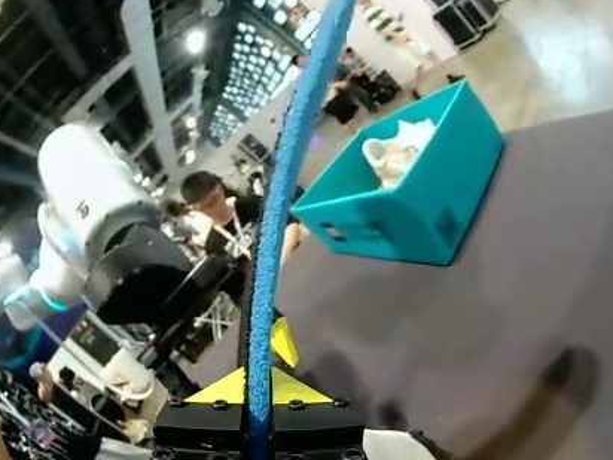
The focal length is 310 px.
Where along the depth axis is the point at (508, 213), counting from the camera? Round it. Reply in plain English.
I'd estimate 15 in.
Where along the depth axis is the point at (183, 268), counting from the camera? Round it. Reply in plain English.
I'd estimate 10 in.
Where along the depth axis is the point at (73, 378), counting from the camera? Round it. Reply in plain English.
I'd estimate 94 in.
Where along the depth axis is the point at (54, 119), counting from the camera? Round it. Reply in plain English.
I'd estimate 171 in.
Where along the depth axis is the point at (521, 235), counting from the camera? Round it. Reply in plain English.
I'd estimate 13 in.
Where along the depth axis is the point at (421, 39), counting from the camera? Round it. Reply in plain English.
I'd estimate 179 in.
